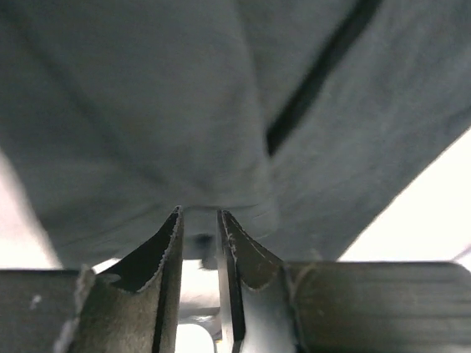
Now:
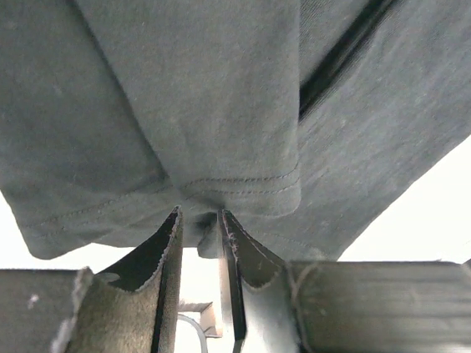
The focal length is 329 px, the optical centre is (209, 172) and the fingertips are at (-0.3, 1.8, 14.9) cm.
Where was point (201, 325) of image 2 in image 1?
[212, 329]
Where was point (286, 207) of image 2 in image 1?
[266, 229]
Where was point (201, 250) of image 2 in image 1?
[203, 262]
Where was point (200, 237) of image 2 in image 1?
[202, 250]
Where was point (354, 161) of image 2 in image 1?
[334, 182]
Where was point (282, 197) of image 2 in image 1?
[261, 221]
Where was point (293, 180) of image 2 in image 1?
[268, 207]
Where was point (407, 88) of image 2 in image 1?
[368, 121]
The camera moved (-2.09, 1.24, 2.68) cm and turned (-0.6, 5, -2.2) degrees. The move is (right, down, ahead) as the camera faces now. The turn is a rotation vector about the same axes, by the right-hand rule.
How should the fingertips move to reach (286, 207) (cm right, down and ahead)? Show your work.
Same point in image 1: (266, 229)
Lens distortion: small
Without the rotation = (266, 229) rotated by (0.6, -5, 2.2) degrees = (235, 226)
Disparity in x = 235 - 286 = -51 px
Pixels from centre = 235 - 209 = 26 px
Depth = (focal length * move right - pixels from centre * move ahead) / disparity = (329 * (-2.09) - 26 * 2.68) / (-51) = (-687.61 - 69.68) / (-51) = -757.29 / (-51) = 14.8 cm
Right of the camera = (x - centre x) * depth / focal length = (286 - 209) * 14.8 / 329 = 3.5 cm
Down from the camera = (y - centre y) * depth / focal length = (207 - 172) * 14.8 / 329 = 1.6 cm
From the fingertips = (right, down, depth) - fingertips = (3.5, 1.6, 14.8) - (-0.3, 1.8, 14.9) = (3.8, -0.2, -0.1) cm
Between the fingers? maybe
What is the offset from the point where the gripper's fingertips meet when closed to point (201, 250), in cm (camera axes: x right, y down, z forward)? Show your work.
Same point in image 1: (203, 262)
Lens distortion: small
Without the rotation = (203, 262) rotated by (0.6, -5, 2.2) degrees = (171, 258)
Disparity in x = 171 - 201 = -30 px
Pixels from centre = 171 - 209 = -38 px
Depth = (focal length * move right - pixels from centre * move ahead) / disparity = (329 * (-2.09) - (-38) * 2.68) / (-30) = (-687.61 - (-101.84)) / (-30) = -585.77 / (-30) = 19.5 cm
Right of the camera = (x - centre x) * depth / focal length = (201 - 209) * 19.5 / 329 = -0.5 cm
Down from the camera = (y - centre y) * depth / focal length = (250 - 172) * 19.5 / 329 = 4.6 cm
From the fingertips = (right, down, depth) - fingertips = (-0.5, 4.6, 19.5) - (-0.3, 1.8, 14.9) = (-0.2, 2.8, 4.6) cm
Between the fingers? no
